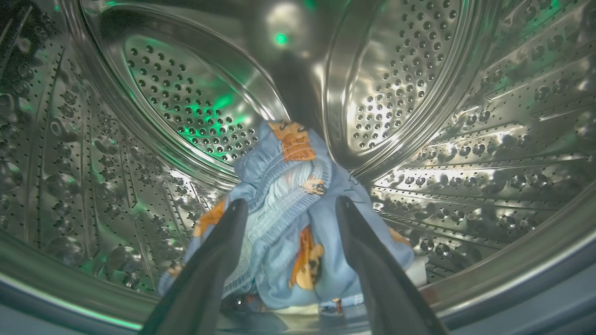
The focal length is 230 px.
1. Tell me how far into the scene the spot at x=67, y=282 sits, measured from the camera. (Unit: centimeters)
The camera is 11.8 centimeters from the spot at x=67, y=282.
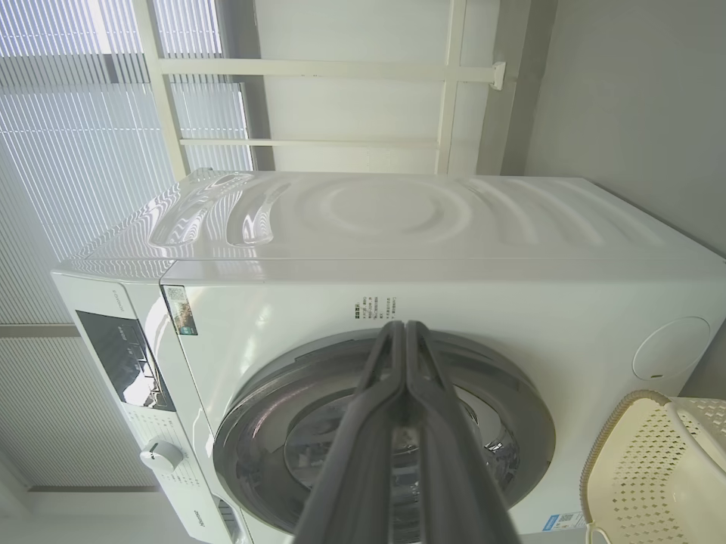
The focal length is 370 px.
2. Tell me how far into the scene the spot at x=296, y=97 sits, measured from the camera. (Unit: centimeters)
The camera is 125.2 centimeters from the spot at x=296, y=97.
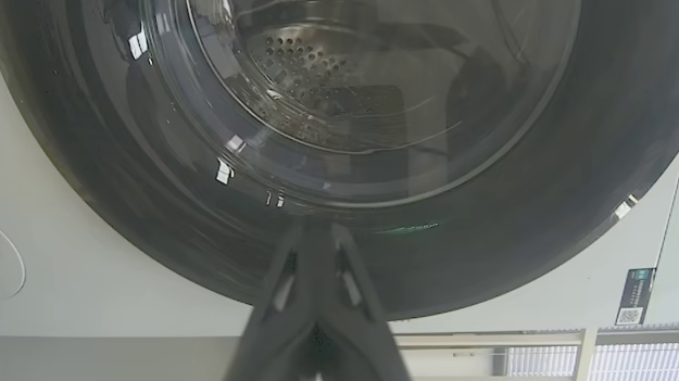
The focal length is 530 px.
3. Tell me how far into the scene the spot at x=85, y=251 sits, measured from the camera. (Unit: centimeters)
The camera is 48.7 centimeters from the spot at x=85, y=251.
